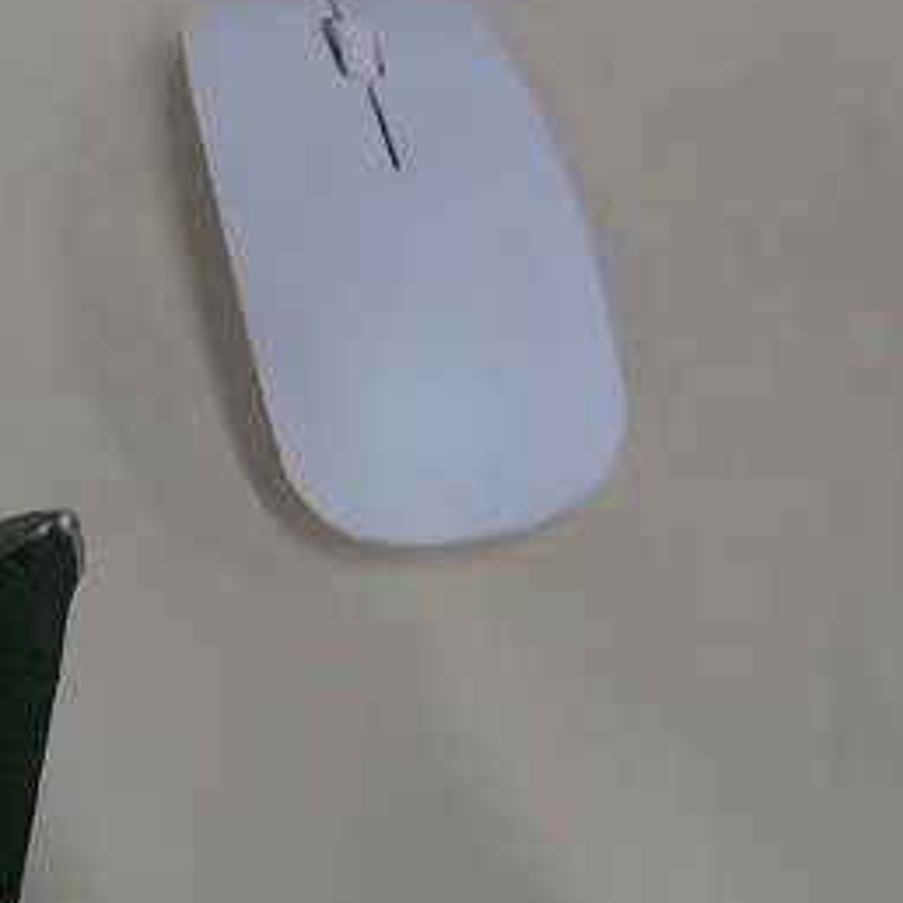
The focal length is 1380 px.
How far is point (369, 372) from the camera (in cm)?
20.5
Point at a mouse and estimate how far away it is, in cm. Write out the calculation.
Position in the image: (404, 229)
Opposite edges: (241, 297), (580, 212)
Span in the image = sqrt((580 - 241)^2 + (297 - 212)^2) = 349 px
Physical span: about 5.7 cm
Depth = focal length * physical span / span in the image = 1380 * 5.7 / 349 = 22.5 cm
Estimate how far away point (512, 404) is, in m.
0.20
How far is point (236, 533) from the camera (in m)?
0.20
